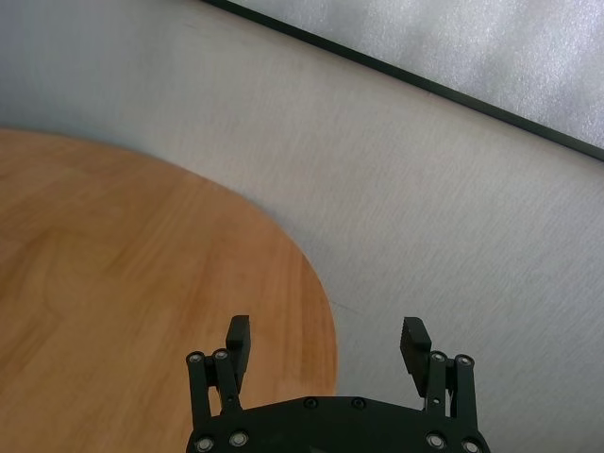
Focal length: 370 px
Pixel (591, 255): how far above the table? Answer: 12 centimetres.
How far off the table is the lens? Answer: 25 centimetres.
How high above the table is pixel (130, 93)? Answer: 8 centimetres.
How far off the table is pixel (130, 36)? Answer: 16 centimetres.
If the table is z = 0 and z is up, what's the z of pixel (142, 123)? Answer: 4 centimetres.
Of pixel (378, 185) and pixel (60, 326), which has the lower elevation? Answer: Pixel (60, 326).
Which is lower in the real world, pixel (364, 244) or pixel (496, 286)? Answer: Pixel (364, 244).
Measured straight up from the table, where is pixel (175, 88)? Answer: 11 centimetres.
